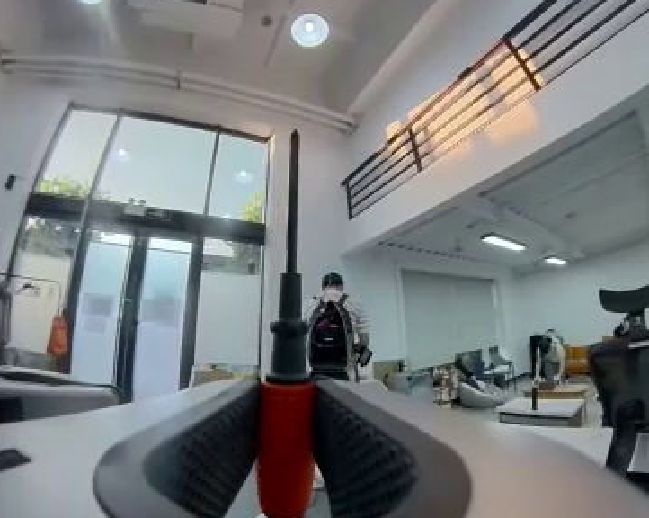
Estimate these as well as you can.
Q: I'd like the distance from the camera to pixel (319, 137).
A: 4.556 metres.
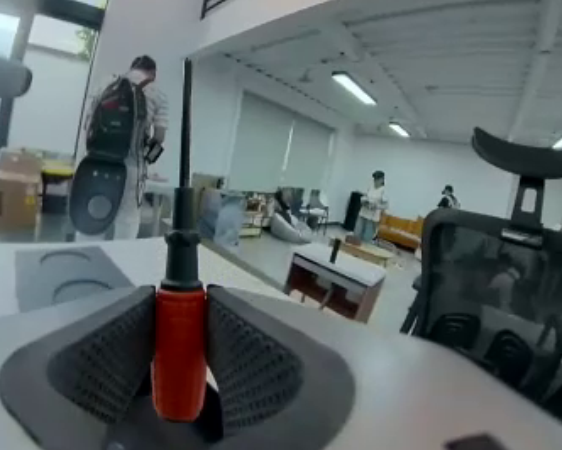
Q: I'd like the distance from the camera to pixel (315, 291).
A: 2.028 metres.
